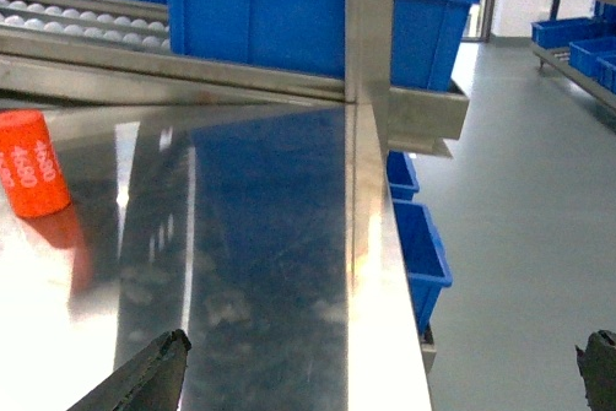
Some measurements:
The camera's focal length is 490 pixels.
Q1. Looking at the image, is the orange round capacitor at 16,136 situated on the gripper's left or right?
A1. left

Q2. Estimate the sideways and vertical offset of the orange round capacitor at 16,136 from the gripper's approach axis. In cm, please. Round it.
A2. left 28 centimetres / down 6 centimetres

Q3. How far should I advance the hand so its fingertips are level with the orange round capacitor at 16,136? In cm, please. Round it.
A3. 31 centimetres

